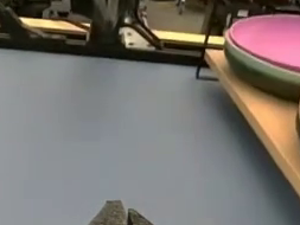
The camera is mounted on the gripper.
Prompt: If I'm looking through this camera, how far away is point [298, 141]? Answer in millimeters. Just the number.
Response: 386

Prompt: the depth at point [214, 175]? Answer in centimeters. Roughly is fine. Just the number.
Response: 40

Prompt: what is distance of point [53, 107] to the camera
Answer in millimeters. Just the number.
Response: 465

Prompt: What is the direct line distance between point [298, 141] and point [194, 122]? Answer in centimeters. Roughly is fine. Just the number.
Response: 14

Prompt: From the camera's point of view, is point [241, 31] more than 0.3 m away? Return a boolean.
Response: True

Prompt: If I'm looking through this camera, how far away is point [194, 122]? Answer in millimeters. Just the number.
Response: 492

